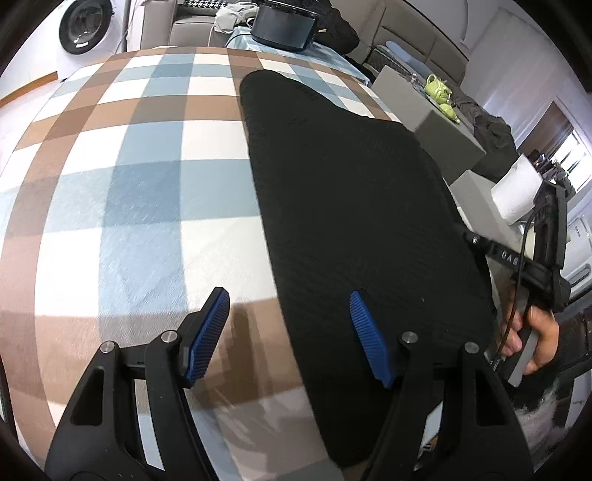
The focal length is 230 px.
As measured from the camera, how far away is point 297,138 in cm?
25.4

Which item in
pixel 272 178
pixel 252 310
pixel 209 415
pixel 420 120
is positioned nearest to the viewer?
pixel 209 415

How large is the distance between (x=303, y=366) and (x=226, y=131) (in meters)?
0.252

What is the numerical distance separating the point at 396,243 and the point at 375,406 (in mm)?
161

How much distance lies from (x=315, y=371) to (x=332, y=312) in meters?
0.047

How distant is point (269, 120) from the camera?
259mm

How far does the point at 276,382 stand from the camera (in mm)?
136

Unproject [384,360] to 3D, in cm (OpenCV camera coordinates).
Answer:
(3.4, 4.5, 6.7)

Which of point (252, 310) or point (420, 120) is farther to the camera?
point (420, 120)

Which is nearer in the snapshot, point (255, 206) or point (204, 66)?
point (255, 206)

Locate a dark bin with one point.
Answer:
[282,26]

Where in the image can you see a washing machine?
(83, 31)

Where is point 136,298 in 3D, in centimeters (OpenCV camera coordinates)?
(-10.6, 4.6, 13.3)

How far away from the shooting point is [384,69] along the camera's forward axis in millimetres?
830

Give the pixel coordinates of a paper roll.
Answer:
[516,190]

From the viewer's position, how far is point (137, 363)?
0.203 ft

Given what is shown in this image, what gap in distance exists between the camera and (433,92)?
0.742m

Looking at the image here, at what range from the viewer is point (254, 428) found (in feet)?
0.372

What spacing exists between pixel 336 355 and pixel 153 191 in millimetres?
200

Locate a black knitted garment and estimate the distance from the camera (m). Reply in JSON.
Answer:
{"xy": [352, 192], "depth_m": 0.235}

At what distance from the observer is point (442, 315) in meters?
0.197

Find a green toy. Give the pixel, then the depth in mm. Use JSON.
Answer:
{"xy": [438, 88], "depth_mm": 725}
